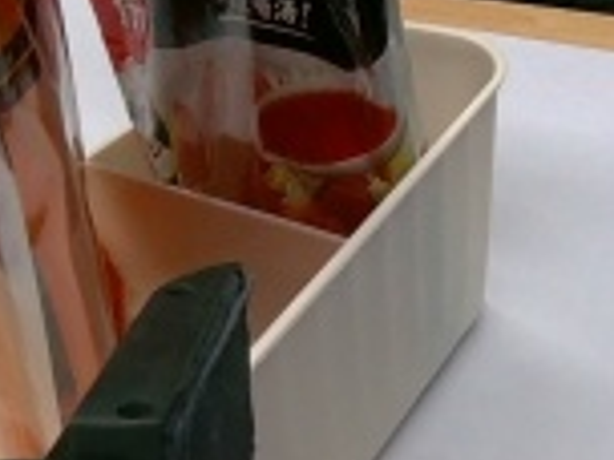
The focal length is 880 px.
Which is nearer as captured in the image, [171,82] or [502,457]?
[502,457]

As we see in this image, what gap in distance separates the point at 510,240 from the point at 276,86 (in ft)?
0.425

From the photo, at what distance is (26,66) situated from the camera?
0.379ft

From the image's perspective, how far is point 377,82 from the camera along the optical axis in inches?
8.07

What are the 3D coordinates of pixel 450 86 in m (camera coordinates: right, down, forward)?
(0.044, -0.043, 0.263)

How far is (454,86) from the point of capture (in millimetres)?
261

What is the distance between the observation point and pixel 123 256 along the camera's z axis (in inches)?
11.95

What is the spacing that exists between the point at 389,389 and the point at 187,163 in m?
0.102

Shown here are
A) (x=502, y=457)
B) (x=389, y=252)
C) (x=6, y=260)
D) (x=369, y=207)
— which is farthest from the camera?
(x=502, y=457)

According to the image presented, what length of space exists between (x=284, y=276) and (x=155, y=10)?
8.8 centimetres

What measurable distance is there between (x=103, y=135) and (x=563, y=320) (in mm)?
240

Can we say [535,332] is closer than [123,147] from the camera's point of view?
Yes

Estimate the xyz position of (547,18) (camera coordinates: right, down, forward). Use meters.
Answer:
(0.137, -0.120, 0.492)

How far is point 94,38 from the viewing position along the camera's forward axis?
20.29 inches

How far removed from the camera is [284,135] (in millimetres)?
237

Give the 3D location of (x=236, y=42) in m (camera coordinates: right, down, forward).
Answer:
(-0.018, -0.050, 0.241)

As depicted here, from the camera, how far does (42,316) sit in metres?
0.125

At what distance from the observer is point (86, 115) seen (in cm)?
44.4

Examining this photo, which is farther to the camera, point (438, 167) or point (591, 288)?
point (591, 288)

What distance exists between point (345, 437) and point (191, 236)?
3.47 inches

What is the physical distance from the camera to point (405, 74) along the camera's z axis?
0.216 meters

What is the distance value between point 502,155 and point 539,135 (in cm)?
2.1

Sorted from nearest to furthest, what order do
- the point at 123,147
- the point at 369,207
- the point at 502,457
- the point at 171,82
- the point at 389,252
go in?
the point at 389,252, the point at 369,207, the point at 502,457, the point at 171,82, the point at 123,147
